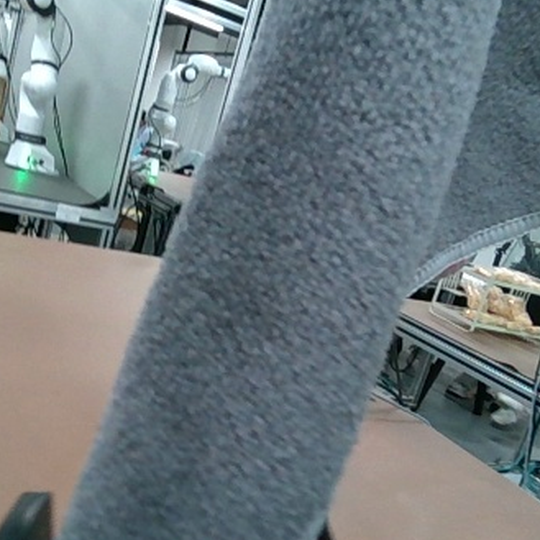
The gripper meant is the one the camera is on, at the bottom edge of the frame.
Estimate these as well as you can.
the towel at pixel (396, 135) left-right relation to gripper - right
